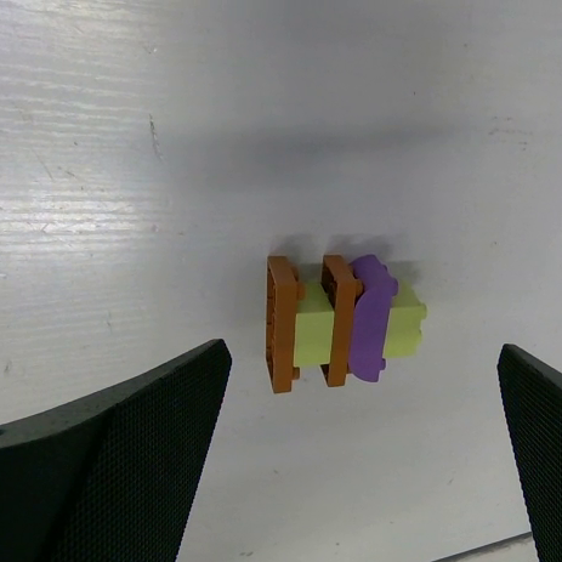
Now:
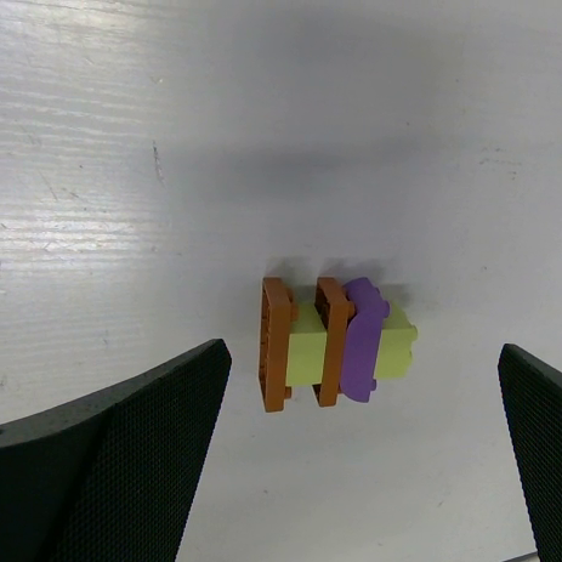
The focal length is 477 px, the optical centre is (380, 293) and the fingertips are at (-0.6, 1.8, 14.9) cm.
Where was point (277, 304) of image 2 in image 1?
[282, 283]
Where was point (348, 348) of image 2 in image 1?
[357, 327]
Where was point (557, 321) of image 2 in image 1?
out of view
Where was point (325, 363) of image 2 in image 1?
[333, 343]
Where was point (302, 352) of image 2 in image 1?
[310, 332]
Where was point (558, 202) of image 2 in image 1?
out of view
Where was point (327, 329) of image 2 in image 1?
[334, 308]
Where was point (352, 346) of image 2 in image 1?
[360, 325]
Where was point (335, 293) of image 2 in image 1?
[342, 271]
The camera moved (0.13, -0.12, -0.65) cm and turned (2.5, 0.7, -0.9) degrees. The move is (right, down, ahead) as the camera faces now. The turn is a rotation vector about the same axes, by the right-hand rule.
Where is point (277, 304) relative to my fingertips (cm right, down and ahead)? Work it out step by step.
Match in image 1: (282, 283)
Lens distortion: small
Corrected for the turn = (282, 283) rotated by (-2.5, -0.7, 0.9) degrees = (276, 302)
Parallax in y = 302 - 304 = -2 px, too small to triangulate
Depth ≈ 22.6 cm
Right of the camera = (x - centre x) × depth / focal length = (277 - 380) × 22.6 / 477 = -4.9 cm
Down from the camera = (y - centre y) × depth / focal length = (304 - 293) × 22.6 / 477 = 0.5 cm
From the fingertips = (right, down, depth) - fingertips = (-4.9, 0.5, 22.6) - (-0.6, 1.8, 14.9) = (-4.3, -1.3, 7.7) cm
Would the fingertips close on that exact spot? no
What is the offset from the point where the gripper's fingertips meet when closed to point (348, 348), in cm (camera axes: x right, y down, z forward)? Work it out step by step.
Match in image 1: (357, 327)
Lens distortion: small
Corrected for the turn = (357, 327) rotated by (-2.5, -0.7, 0.9) degrees = (350, 348)
Parallax in x = 350 - 348 = 2 px, too small to triangulate
Depth ≈ 24.6 cm
Right of the camera = (x - centre x) × depth / focal length = (348 - 380) × 24.6 / 477 = -1.7 cm
Down from the camera = (y - centre y) × depth / focal length = (348 - 293) × 24.6 / 477 = 2.8 cm
From the fingertips = (right, down, depth) - fingertips = (-1.7, 2.8, 24.6) - (-0.6, 1.8, 14.9) = (-1.1, 1.0, 9.7) cm
Would the fingertips close on that exact spot? no
